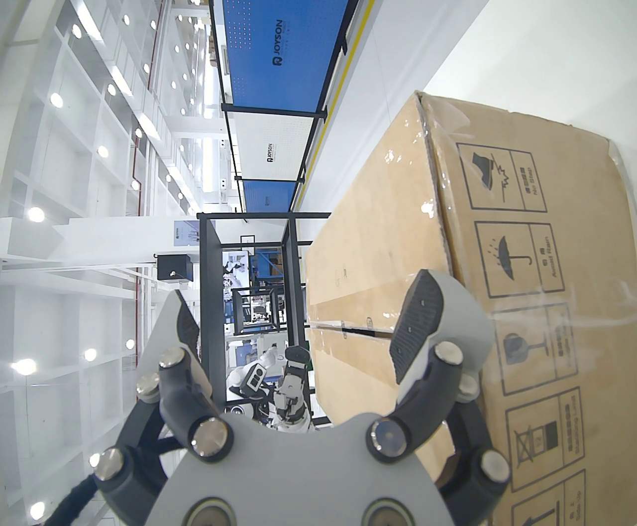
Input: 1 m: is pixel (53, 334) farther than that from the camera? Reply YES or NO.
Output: YES.
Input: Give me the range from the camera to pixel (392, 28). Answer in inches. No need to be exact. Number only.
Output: 54
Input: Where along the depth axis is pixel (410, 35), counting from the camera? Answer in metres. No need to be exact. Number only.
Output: 1.22
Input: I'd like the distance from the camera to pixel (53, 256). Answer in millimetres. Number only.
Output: 2598
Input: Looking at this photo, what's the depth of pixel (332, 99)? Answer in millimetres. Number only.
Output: 2507
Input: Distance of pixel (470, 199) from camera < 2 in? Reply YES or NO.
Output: NO.
